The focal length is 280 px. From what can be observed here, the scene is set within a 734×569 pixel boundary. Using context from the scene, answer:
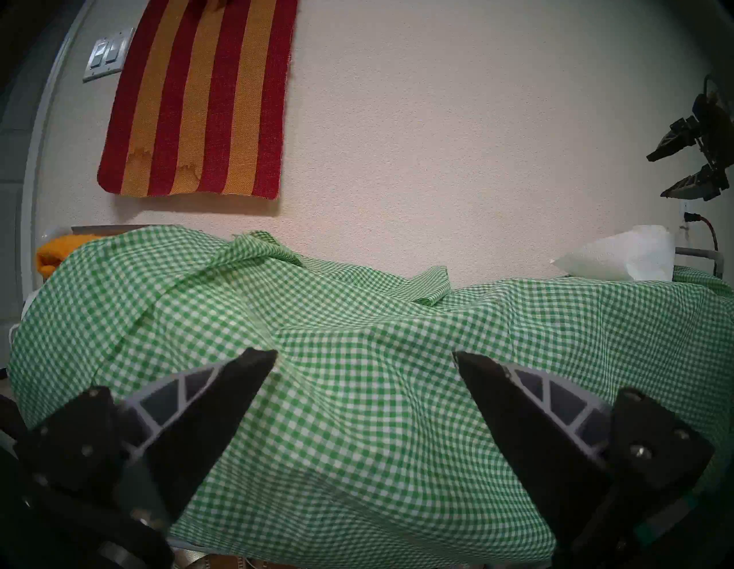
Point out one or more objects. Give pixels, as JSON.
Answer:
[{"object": "cloth", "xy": [357, 357]}]

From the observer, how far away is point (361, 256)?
0.520m

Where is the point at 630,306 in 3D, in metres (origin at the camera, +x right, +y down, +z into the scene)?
(0.221, 0.020, 0.197)

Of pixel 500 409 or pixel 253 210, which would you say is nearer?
pixel 500 409

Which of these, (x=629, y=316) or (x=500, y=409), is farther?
(x=629, y=316)

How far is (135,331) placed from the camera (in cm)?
14.1

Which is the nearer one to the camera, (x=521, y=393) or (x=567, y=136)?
(x=521, y=393)

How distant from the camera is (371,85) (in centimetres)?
48.2

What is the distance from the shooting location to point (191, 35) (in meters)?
0.419

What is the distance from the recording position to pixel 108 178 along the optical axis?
411 mm

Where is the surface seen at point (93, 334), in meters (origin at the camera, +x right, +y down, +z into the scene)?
(-0.158, 0.030, 0.135)

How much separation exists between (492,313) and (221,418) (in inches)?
6.66

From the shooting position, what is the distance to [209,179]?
461 millimetres

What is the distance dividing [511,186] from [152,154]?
2.266 feet

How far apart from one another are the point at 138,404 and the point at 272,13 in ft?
2.189

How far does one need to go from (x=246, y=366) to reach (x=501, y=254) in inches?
22.44

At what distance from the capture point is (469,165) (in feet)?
1.719

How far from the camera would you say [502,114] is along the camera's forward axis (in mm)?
519
